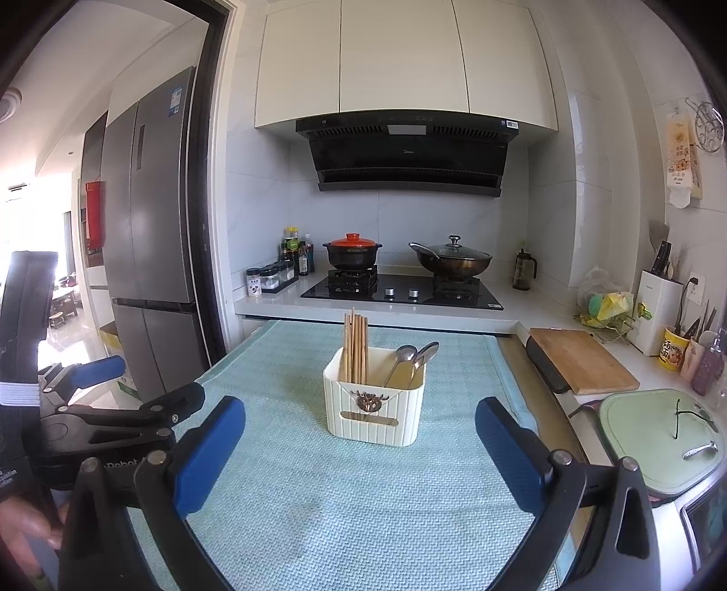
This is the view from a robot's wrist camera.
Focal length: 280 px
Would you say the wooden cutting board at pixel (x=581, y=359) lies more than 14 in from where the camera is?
Yes.

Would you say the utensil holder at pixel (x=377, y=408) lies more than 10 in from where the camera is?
Yes.

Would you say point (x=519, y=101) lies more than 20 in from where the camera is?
Yes.

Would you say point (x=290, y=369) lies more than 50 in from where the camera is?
No.

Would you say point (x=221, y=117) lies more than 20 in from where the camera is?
Yes.

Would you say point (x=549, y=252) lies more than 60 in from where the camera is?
No.

